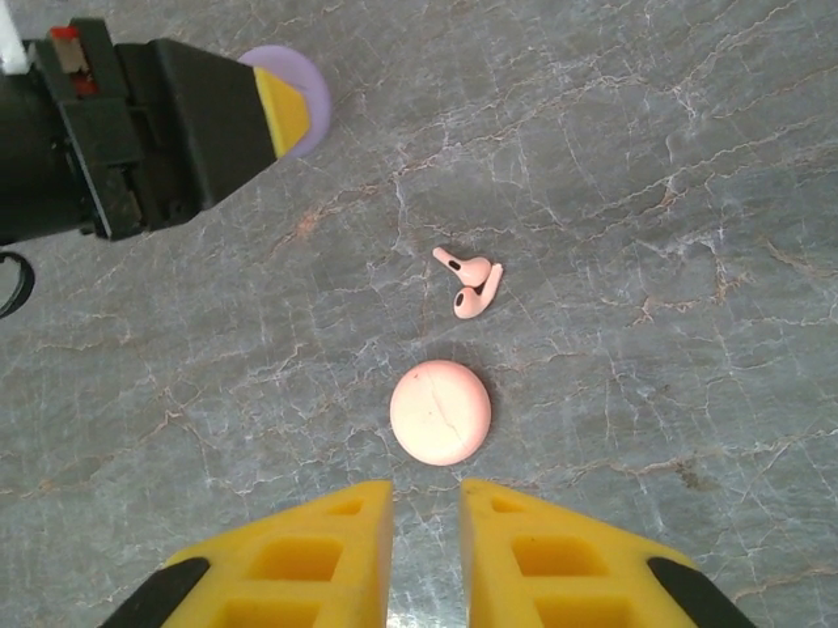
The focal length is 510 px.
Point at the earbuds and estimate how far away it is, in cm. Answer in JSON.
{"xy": [470, 283], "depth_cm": 25.1}
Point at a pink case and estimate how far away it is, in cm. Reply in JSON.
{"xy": [441, 412], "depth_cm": 23.6}
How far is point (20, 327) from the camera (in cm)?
39.4
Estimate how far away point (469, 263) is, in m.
0.252
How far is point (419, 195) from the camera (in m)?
0.280
